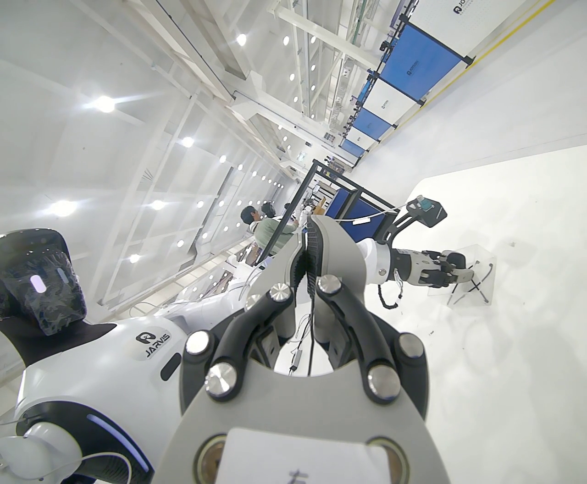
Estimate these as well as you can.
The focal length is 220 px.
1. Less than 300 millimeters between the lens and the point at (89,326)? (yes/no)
no
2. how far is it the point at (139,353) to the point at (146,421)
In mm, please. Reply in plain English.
Between the point at (139,353) and the point at (146,421), the distance is 118 millimeters.
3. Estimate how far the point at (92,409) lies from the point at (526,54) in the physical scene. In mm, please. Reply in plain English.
The vector from the point at (526,54) to the point at (92,409) has a length of 3230 millimeters.
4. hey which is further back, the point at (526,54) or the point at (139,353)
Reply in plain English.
Between the point at (139,353) and the point at (526,54), the one that lies farther from the camera is the point at (526,54).
